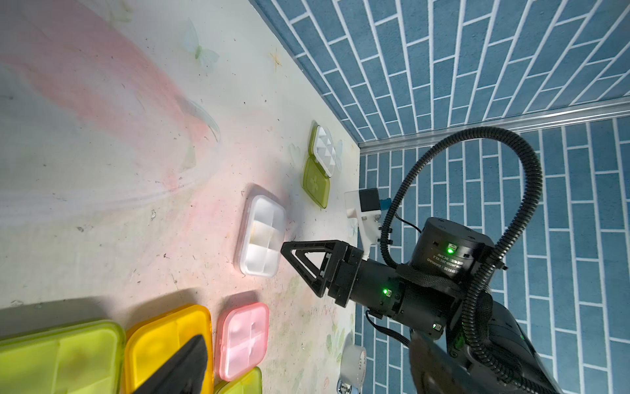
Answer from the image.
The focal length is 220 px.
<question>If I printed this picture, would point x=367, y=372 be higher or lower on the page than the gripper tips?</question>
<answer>In the picture, point x=367, y=372 appears lower than the gripper tips.</answer>
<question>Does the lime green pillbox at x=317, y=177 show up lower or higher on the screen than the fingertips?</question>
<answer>In the 2D image, the lime green pillbox at x=317, y=177 appears higher than the fingertips.</answer>
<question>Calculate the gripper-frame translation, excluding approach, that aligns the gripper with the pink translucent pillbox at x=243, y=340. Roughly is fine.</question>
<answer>Move 3 inches to the left and 6 inches down to align with the pink translucent pillbox at x=243, y=340.</answer>
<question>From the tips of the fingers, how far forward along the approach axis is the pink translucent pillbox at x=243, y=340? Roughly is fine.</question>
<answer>Still 4 inches.</answer>
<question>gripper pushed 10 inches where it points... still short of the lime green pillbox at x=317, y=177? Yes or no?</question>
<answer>yes</answer>
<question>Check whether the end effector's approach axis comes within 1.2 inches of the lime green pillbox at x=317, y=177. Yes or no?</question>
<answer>no</answer>
